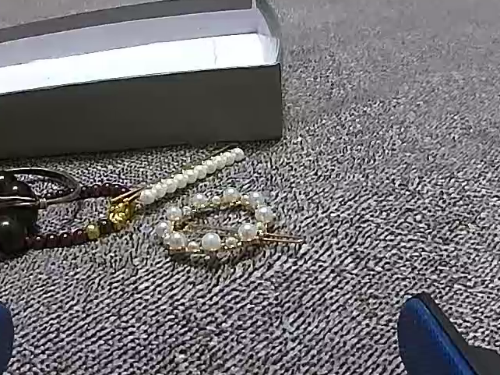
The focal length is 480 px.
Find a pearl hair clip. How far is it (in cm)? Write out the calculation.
Position in the image: (195, 242)
Endpoints: (155, 232), (274, 213)
Size in pixels = sqrt((274 - 155)^2 + (232 - 213)^2) = 121 px
Physical size ≈ 4.1 cm
Depth = focal length * physical size / size in pixels = 480 * 4.1 / 121 = 16.3 cm
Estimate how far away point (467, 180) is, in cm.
17.3
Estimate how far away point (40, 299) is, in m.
0.14
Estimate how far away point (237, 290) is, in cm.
14.3
